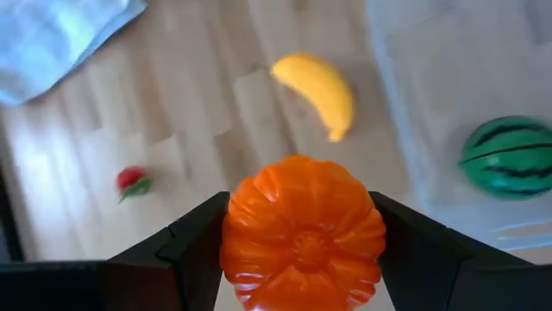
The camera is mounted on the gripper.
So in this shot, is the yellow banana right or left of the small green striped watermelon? left
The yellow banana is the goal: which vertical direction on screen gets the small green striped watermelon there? up
